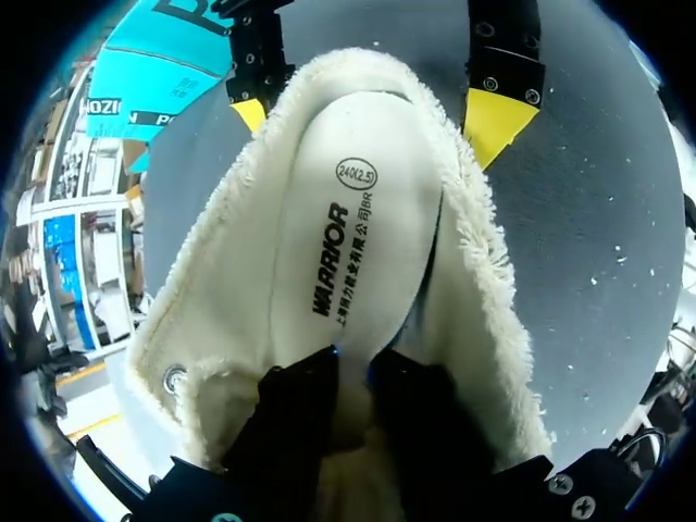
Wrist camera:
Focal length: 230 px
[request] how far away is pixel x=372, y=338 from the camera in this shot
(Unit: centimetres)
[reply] approximately 9.5 cm
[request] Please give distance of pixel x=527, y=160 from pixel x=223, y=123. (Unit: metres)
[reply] approximately 0.221 m
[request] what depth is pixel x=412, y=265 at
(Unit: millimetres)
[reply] approximately 86 mm
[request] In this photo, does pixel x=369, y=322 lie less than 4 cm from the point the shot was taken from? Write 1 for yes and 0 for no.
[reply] 0
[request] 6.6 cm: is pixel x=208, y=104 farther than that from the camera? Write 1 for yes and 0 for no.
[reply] 1
